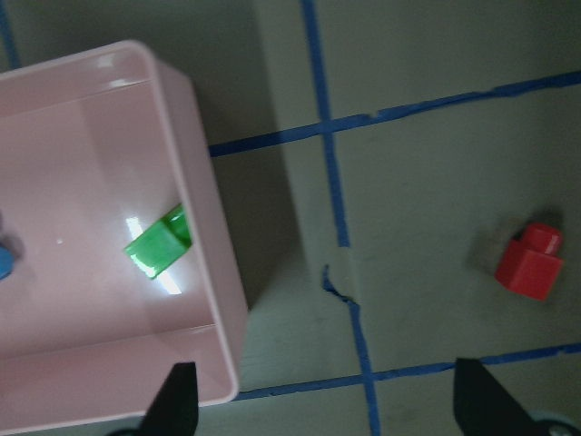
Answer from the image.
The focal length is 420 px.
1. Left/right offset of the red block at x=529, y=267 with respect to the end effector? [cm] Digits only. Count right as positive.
18.1
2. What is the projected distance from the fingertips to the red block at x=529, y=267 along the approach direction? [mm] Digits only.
185
